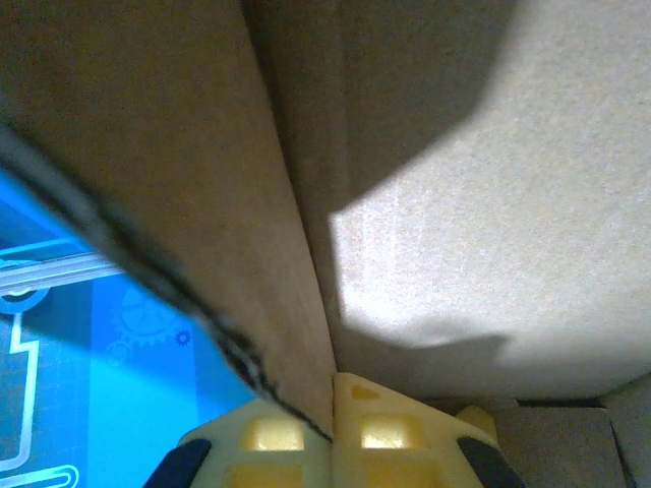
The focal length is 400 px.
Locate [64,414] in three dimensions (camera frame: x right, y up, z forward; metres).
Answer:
(-0.455, -0.288, 0.683)

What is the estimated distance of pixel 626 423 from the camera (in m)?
0.209

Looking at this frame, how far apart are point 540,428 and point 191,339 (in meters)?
0.626

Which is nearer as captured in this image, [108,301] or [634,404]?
[634,404]

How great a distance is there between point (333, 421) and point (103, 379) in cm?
77.6

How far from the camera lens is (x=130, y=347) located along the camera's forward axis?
0.722m

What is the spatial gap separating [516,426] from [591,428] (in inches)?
1.56

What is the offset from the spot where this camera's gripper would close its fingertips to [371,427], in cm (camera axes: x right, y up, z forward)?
(0.7, 0.3, -2.3)

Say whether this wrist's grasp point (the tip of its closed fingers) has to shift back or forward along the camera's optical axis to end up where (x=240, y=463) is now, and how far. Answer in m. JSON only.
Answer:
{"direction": "back", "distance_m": 0.035}

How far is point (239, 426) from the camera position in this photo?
0.067 m

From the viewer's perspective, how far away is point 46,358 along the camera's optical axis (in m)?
0.719

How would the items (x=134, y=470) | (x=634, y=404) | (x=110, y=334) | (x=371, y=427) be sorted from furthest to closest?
1. (x=110, y=334)
2. (x=134, y=470)
3. (x=634, y=404)
4. (x=371, y=427)

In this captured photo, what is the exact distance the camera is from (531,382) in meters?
0.208

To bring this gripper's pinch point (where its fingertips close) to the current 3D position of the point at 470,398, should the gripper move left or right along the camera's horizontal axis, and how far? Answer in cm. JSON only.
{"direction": "right", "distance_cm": 8.3}

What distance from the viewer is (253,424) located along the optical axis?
72 mm

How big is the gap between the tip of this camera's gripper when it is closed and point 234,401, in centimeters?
65.0

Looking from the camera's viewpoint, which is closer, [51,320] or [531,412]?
[531,412]

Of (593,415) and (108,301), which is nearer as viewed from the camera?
(593,415)

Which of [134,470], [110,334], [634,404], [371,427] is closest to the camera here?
[371,427]

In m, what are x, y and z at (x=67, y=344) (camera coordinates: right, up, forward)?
(-0.479, -0.177, 0.727)

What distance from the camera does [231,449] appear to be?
0.198 feet

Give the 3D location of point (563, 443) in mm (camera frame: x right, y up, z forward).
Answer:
(128, -106, 214)

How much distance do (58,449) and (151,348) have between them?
213mm

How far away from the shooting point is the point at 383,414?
0.235 feet

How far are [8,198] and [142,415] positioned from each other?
40.2 cm

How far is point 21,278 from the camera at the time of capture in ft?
2.457

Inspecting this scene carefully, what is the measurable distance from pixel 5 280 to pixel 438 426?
924mm
